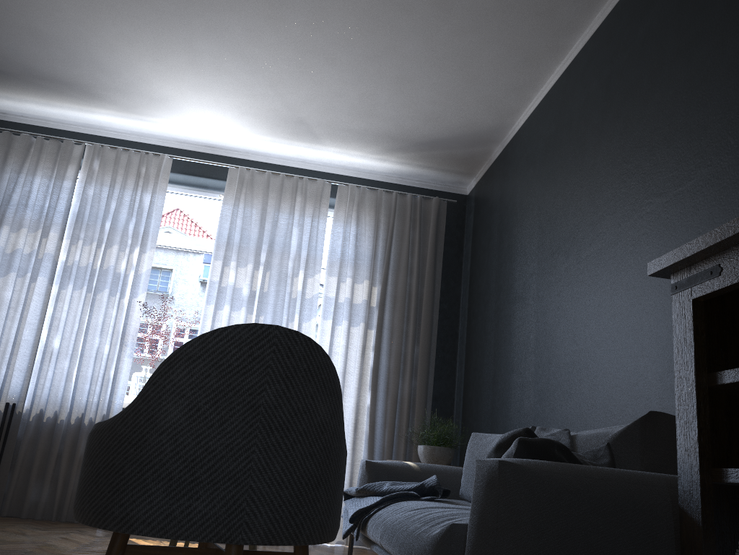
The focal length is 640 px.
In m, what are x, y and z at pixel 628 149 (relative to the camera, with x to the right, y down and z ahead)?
(1.20, -0.64, 2.97)

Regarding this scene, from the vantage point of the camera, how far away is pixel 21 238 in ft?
15.8

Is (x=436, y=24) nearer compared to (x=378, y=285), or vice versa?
(x=436, y=24)

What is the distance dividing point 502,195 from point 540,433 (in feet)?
7.77

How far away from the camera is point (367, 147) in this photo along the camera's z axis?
5.11m

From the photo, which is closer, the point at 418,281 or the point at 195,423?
the point at 195,423

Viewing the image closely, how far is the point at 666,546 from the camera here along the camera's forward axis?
162 centimetres

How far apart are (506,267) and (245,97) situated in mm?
2211

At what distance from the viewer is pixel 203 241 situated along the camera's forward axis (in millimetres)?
5356

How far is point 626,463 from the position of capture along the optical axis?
2041mm

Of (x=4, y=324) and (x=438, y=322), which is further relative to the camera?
(x=438, y=322)

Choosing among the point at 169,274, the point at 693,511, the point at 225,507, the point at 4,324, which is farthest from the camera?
the point at 169,274

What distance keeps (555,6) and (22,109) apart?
4.09m

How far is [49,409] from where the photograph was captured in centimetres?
446

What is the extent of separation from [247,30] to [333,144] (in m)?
1.39

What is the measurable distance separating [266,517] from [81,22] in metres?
3.69

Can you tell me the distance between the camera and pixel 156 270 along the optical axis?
5.26 m

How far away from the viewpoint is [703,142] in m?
2.42

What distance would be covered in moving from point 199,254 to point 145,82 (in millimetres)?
1438

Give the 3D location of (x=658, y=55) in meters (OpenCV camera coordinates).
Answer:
(1.27, -1.02, 2.82)

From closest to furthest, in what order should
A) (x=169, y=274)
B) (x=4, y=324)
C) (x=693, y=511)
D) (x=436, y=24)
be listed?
(x=693, y=511) < (x=436, y=24) < (x=4, y=324) < (x=169, y=274)

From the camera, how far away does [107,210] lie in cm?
488

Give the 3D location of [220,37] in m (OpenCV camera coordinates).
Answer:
(-0.92, -1.54, 3.95)
